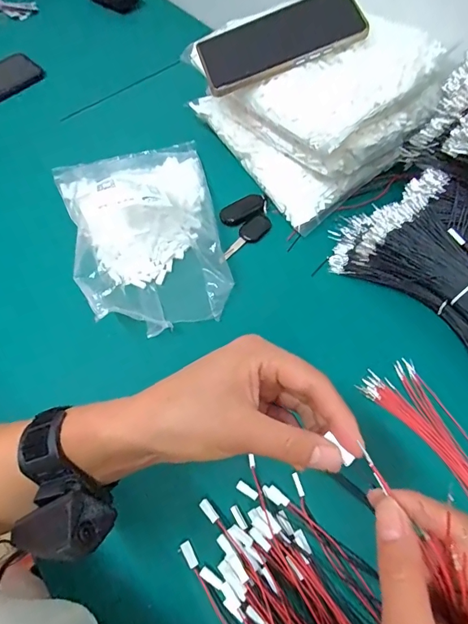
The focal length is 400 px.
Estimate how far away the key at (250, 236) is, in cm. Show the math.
Endpoints: (224, 254), (271, 224)
Actual size ≈ 6.7 cm
Apparent size = √((271 - 224)² + (254 - 224)²) = 56 px
Depth = focal length · actual size / apparent size = 400 · 6.7 / 56 = 47.9 cm
